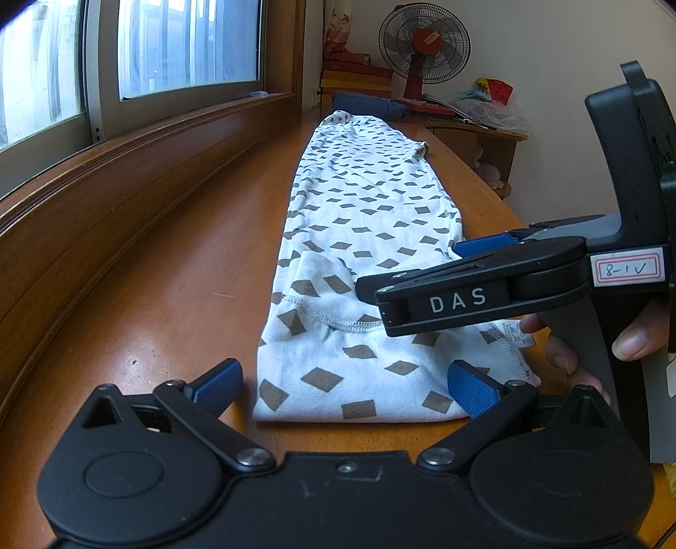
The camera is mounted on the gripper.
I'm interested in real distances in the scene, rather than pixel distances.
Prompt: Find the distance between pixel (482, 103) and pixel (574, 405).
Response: 162cm

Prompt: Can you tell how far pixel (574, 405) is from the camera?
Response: 7cm

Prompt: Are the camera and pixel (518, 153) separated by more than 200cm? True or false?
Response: false

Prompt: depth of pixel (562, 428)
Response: 6cm

